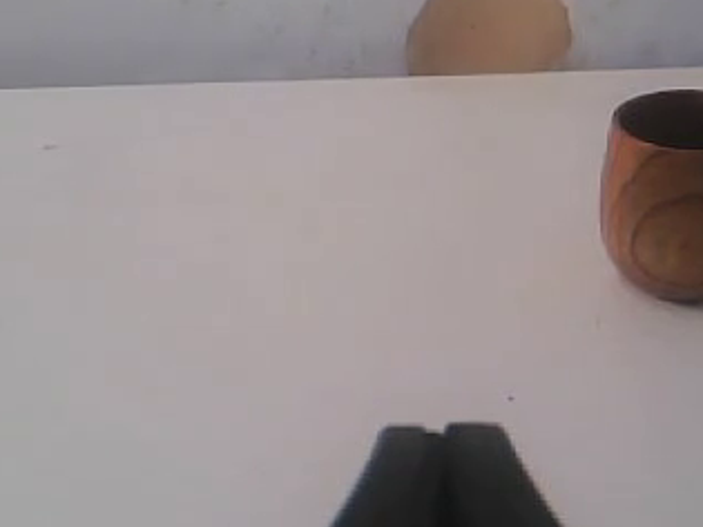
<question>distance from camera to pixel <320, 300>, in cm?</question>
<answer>43 centimeters</answer>
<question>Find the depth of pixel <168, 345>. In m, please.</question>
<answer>0.41 meters</answer>
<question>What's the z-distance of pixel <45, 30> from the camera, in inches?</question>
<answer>26 inches</answer>
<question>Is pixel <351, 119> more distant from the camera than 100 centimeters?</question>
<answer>nope</answer>
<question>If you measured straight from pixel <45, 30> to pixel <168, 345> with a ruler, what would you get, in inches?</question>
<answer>13 inches</answer>
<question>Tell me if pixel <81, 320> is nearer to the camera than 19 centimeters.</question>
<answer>nope</answer>
